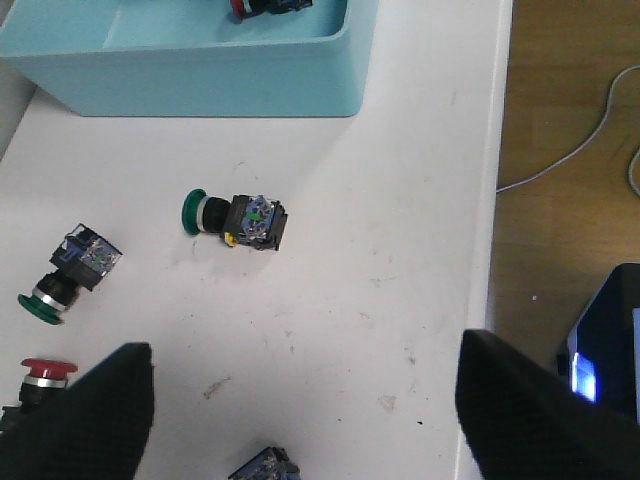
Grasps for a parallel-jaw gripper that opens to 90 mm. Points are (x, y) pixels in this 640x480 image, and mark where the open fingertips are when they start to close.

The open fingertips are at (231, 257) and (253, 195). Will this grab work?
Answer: Yes

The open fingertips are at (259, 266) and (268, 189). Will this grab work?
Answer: Yes

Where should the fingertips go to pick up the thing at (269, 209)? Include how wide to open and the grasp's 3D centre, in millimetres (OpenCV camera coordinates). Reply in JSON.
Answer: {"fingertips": [[253, 258], [274, 196]], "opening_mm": 53, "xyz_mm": [-44, 7, 384]}

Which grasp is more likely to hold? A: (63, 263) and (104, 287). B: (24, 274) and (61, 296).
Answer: A

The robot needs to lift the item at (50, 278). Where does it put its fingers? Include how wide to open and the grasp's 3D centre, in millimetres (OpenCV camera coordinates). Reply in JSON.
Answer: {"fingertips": [[90, 222], [123, 268]], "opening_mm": 60, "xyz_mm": [-179, 22, 412]}

